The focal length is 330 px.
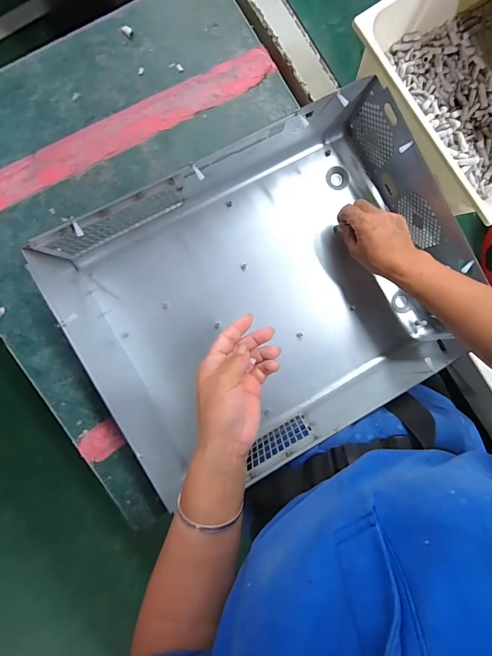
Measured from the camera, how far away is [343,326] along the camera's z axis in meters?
0.452

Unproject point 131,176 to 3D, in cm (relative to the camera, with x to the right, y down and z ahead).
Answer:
(-14.8, -20.3, 43.4)

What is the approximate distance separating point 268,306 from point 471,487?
31.0cm

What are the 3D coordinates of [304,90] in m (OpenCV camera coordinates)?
(0.085, -0.338, 0.429)

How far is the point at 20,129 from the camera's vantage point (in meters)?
0.427

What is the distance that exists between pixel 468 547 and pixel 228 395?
0.663 ft

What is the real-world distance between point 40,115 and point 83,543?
1.532m

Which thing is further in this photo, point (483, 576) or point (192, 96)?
point (192, 96)

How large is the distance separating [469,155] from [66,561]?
177.0 cm

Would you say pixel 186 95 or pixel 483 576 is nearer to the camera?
pixel 483 576

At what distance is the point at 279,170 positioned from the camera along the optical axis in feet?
1.393

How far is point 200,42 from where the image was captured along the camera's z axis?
41.5 centimetres

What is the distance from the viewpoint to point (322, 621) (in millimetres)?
185

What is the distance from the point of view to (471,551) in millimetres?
166

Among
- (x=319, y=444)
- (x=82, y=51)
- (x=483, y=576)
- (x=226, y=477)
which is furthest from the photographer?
(x=82, y=51)

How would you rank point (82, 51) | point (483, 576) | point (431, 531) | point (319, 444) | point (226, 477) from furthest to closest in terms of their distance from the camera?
point (82, 51), point (319, 444), point (226, 477), point (431, 531), point (483, 576)

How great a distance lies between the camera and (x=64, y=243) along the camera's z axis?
0.358 m

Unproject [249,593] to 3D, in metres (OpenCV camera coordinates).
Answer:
(0.005, 0.166, 0.223)

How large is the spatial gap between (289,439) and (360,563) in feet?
0.634

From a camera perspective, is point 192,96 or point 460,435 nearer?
point 460,435

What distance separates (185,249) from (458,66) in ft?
1.536

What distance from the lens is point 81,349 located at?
0.354 meters

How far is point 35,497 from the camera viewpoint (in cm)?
133.6
